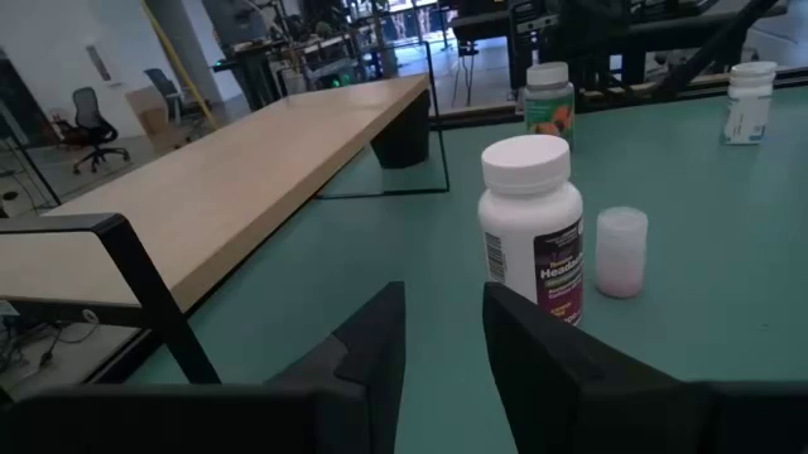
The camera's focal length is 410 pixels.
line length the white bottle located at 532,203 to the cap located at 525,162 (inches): 0.9
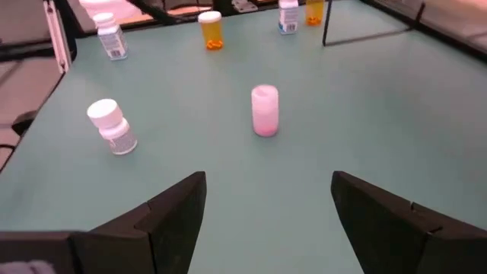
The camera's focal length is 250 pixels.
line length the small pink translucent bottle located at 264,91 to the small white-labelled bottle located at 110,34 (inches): 15.0
